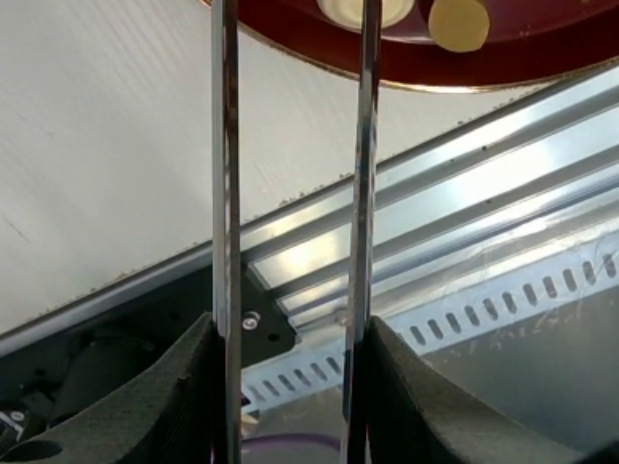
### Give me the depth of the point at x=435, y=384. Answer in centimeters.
9.9

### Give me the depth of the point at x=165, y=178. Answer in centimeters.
30.6

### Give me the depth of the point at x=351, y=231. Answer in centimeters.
32.2

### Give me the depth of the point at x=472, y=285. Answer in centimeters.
34.7

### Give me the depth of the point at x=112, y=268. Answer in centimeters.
34.0

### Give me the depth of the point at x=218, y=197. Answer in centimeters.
30.7

